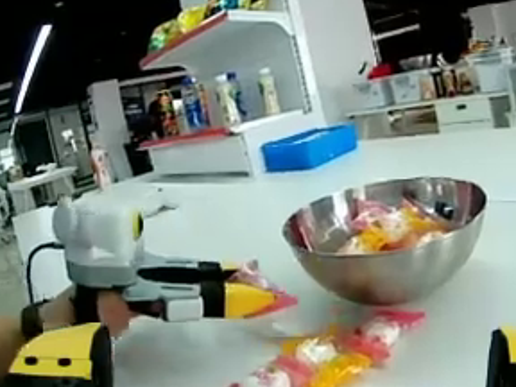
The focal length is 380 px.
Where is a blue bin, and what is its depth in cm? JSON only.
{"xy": [305, 151], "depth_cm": 108.3}
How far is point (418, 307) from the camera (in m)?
0.319
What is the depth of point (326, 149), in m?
1.148
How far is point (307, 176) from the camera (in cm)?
100.6
